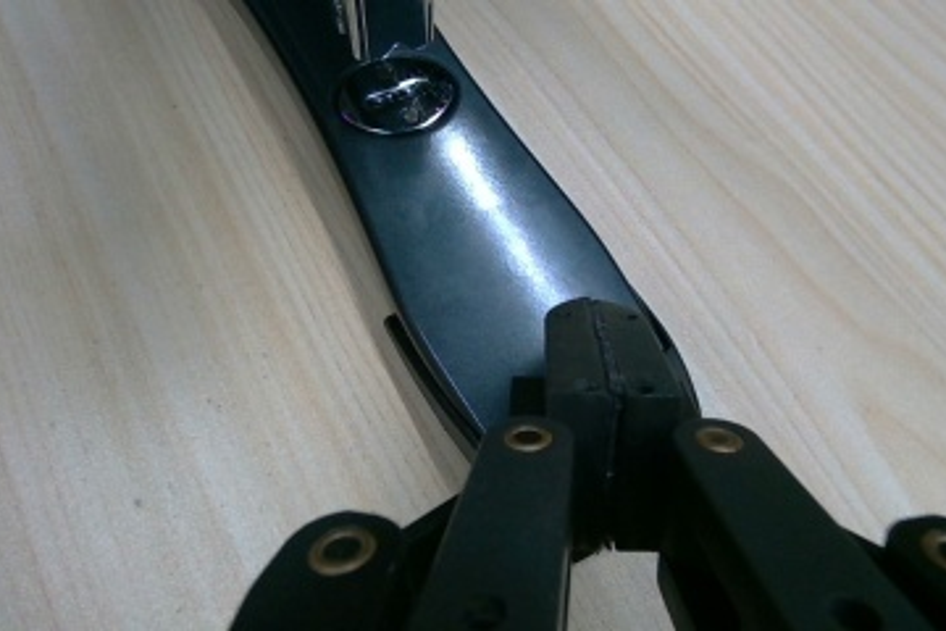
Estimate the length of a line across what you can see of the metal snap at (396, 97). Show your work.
Actual span ≈ 2.7 cm
Opposite edges: (340, 97), (455, 97)
Apparent span = 455 - 340 = 115 px
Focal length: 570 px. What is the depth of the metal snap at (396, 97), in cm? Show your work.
Distance from the camera = focal length · actual span / apparent span = 570 · 2.7 / 115 = 13.4 cm
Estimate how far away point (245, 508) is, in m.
0.109
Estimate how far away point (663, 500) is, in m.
0.078
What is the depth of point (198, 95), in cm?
14.3
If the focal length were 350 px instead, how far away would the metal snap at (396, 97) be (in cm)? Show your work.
Distance from the camera = focal length · actual span / apparent span = 350 · 2.7 / 115 = 8.2 cm
